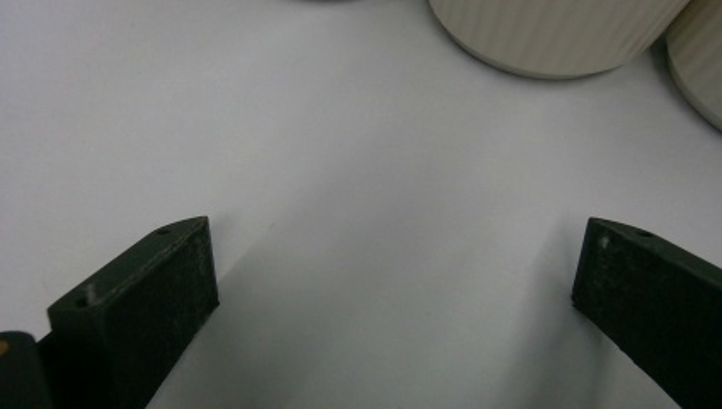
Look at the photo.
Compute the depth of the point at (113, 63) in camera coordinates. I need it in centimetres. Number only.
13.4
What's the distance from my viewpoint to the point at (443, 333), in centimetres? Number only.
9.2
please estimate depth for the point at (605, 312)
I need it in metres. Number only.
0.077
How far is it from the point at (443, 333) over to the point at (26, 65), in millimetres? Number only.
170
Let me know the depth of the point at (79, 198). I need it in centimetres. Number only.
10.9
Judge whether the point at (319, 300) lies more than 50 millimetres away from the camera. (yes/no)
yes
